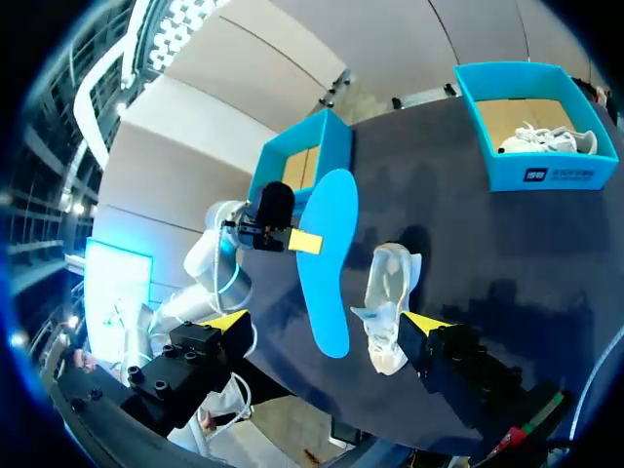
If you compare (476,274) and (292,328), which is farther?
(292,328)

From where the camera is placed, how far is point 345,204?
24.5cm

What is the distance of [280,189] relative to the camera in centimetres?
32.3

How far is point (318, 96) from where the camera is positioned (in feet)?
6.901

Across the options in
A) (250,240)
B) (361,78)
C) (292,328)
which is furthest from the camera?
(361,78)

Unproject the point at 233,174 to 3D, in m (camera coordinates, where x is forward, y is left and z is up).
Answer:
(1.612, 0.807, 0.578)

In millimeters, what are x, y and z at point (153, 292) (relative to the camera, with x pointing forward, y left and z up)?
(1327, 1555, -480)

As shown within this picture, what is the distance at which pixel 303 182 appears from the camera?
75.7 cm

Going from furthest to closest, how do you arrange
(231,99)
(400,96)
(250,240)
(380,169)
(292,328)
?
1. (231,99)
2. (400,96)
3. (292,328)
4. (380,169)
5. (250,240)

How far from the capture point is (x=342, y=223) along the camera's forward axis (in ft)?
0.788

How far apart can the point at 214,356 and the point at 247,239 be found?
0.897 feet

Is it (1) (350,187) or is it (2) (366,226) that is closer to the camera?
(1) (350,187)

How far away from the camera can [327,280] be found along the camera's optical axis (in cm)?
24.3

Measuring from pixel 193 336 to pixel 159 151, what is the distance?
1.758 meters

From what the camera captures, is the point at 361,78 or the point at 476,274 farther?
the point at 361,78

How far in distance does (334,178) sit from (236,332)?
0.223 meters

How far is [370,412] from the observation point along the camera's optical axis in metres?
0.388

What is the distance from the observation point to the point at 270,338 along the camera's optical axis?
0.698 meters

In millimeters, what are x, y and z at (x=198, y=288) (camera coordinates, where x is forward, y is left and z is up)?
(430, 315, -120)

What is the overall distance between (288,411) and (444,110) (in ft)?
7.890

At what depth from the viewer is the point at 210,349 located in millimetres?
66

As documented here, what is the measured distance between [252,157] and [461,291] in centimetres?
193.6

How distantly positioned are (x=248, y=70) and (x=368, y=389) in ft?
8.336
